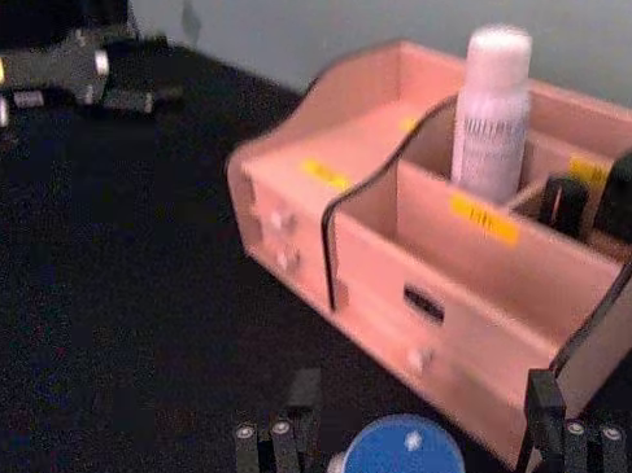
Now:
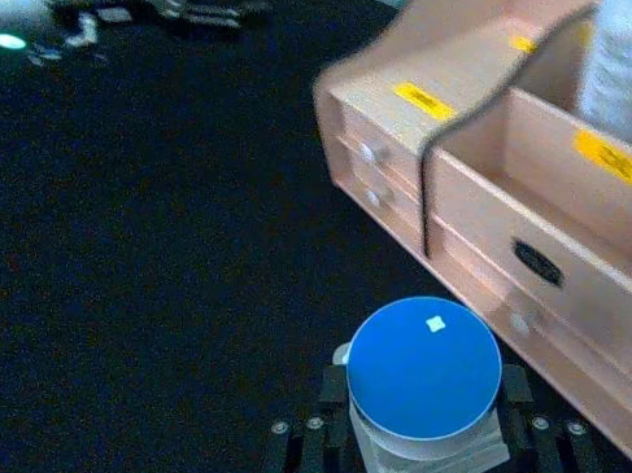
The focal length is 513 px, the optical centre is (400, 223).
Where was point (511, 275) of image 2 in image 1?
[407, 318]
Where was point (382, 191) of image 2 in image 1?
[290, 255]
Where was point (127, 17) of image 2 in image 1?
[41, 101]
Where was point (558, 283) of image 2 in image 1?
[444, 319]
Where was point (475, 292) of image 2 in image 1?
[377, 337]
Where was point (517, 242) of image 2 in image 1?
[407, 288]
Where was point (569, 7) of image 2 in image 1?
[441, 95]
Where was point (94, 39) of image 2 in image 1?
[6, 122]
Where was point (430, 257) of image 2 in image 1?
[336, 311]
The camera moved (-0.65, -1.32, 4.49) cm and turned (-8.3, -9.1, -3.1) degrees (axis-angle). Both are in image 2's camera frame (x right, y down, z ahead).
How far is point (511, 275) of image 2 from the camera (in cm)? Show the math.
Match in image 1: (407, 318)
Lens distortion: small
With the camera's turn undone = (407, 318) rotated by (8.3, 9.1, 3.1) degrees = (486, 246)
Parallax in y = 246 − 275 = -29 px
Pixels from centre = 246 − 223 = 23 px
Depth = (focal length × move down − pixels from centre × move ahead) / parallax = (513 × (-1.32) − 23 × 4.49) / (-29) = (-677.16 − 103.27) / (-29) = -780.43 / (-29) = 26.9 cm
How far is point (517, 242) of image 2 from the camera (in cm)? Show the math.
Match in image 1: (407, 288)
Lens distortion: small
With the camera's turn undone = (407, 288) rotated by (8.3, 9.1, 3.1) degrees = (488, 216)
Parallax in x = 488 − 517 = -29 px
Pixels from centre = 488 − 400 = 88 px
Depth = (focal length × move right − pixels from centre × move ahead) / parallax = (513 × (-0.65) − 88 × 4.49) / (-29) = (-333.45 − 395.12) / (-29) = -728.57 / (-29) = 25.1 cm
